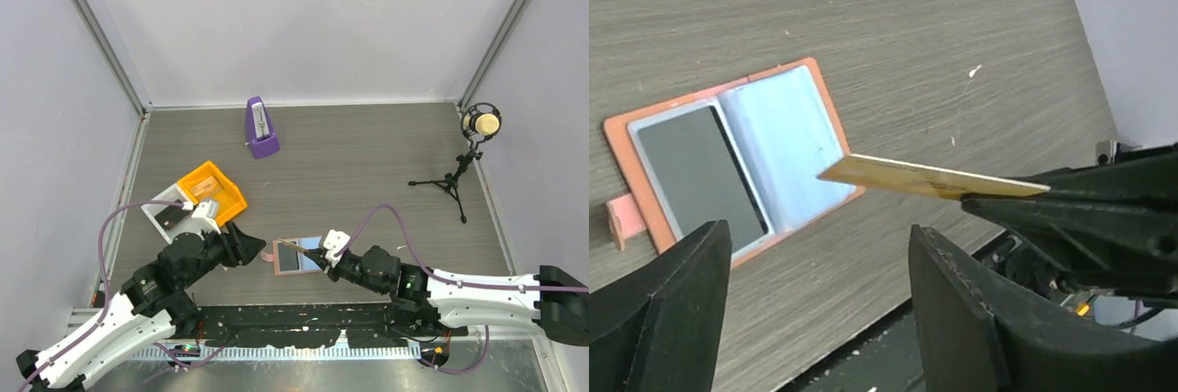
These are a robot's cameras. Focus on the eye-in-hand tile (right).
(1) need to line the fingers up with the dark grey card @ x=698, y=174, which way, left or right?
Solution: Left.
(2) Is the thin flat card @ x=924, y=176 inside 20 cm of the manipulator's finger tips? True or false?
Solution: True.
(3) distance left right from fingers to the salmon-tan leather-like card holder @ x=791, y=136 in cm? Round it.
Solution: 2 cm left.
(4) How far is the dark grey card @ x=698, y=174 from me, looking through this camera in cm? Round it.
Solution: 32 cm.
(5) Estimate the distance from the camera to the salmon-tan leather-like card holder @ x=791, y=136. In cm, please. Round it.
Solution: 36 cm.
